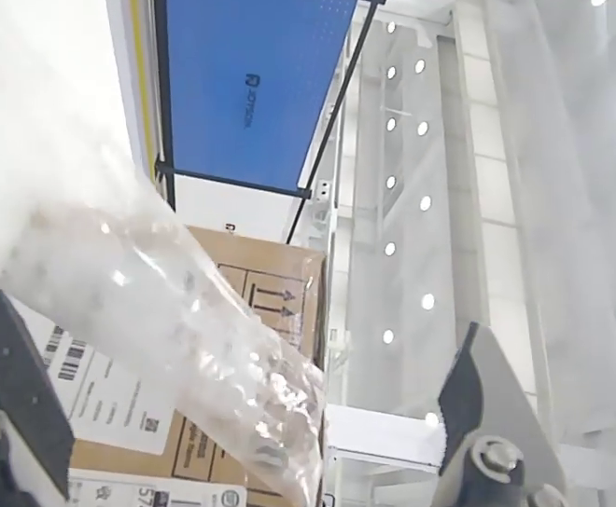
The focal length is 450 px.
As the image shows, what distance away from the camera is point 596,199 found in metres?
4.991

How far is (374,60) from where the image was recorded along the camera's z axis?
795.0 cm

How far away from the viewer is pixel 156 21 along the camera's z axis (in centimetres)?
232.4

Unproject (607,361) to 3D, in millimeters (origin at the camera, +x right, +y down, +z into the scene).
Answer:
(2857, 1041, 4507)

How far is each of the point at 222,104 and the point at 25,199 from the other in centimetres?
266.5

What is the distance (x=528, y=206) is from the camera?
5629 millimetres

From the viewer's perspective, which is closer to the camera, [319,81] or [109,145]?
[109,145]

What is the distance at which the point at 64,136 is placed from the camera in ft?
0.835

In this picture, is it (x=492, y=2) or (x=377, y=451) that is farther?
(x=492, y=2)

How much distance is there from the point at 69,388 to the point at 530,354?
18.148 feet

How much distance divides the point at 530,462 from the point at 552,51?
6.660 m

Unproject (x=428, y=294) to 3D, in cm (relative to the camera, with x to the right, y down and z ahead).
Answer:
(156.1, 55.4, 605.9)

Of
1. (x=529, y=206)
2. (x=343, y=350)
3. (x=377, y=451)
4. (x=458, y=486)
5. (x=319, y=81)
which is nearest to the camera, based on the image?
(x=458, y=486)

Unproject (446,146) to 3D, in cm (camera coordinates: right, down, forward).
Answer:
(184.5, -142.3, 650.9)

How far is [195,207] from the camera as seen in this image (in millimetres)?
3483

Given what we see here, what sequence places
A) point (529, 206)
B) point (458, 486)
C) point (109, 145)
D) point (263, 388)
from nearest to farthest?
point (458, 486), point (263, 388), point (109, 145), point (529, 206)

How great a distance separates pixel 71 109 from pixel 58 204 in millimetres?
59

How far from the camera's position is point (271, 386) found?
0.193m

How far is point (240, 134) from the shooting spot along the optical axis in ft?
9.481

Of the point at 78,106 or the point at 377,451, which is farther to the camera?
the point at 377,451

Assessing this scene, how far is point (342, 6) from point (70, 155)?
2.281 meters

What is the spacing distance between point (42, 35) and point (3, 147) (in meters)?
0.063

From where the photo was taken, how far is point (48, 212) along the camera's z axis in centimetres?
23.0
